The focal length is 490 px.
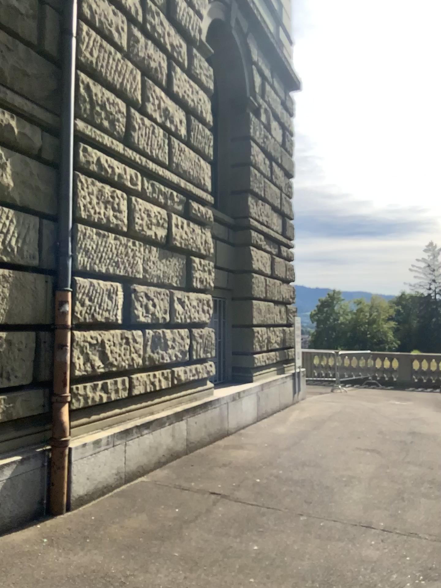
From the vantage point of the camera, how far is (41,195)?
172 inches

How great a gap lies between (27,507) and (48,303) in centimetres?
169

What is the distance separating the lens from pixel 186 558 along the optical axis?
3.46 m

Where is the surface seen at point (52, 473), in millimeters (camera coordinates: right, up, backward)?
(-1427, -1588, -4152)

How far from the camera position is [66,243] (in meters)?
4.52

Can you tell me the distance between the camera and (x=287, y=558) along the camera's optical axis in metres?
3.47

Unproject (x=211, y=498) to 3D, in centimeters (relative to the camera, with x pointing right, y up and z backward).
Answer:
(-8, -196, -451)

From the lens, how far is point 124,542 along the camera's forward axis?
3.63m

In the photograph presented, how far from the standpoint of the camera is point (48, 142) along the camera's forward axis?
453 cm

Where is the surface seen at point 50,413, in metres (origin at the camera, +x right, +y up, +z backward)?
(-1.47, -1.09, -4.22)

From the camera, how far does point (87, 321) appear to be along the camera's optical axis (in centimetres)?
472

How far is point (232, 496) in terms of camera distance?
4570 mm

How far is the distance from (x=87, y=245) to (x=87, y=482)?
222 centimetres

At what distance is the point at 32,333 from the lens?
4176 millimetres

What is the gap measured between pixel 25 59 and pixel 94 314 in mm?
2394
